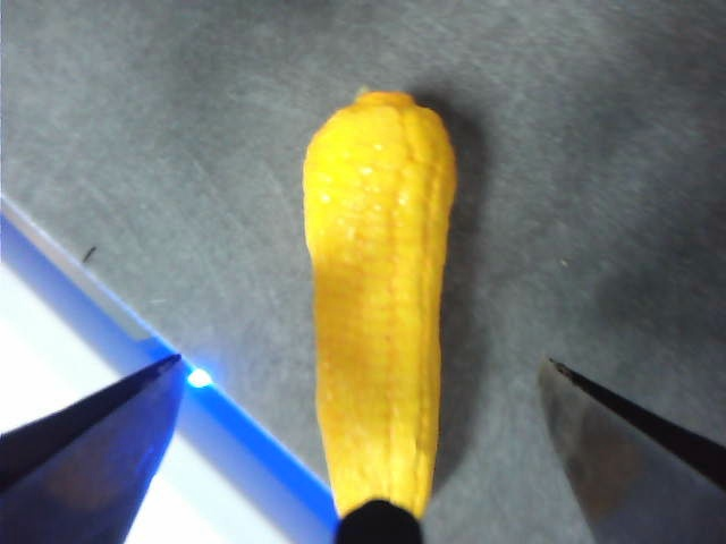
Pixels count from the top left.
The camera is separated from the spot at pixel x=677, y=349 by sixteen centimetres.
From where the picture was taken, the cob at pixel x=379, y=296 is about thirteen centimetres away.
The distance between the lens and the spot at pixel x=117, y=287 is twenty centimetres.
As for the spot at pixel x=646, y=385 and the spot at pixel x=35, y=224, the farther away is the spot at pixel x=35, y=224.
A string stretched from the cob at pixel x=379, y=296 to the spot at pixel x=117, y=287 would measure twelve centimetres.
In camera coordinates, the spot at pixel x=151, y=177 has a depth of nineteen centimetres.
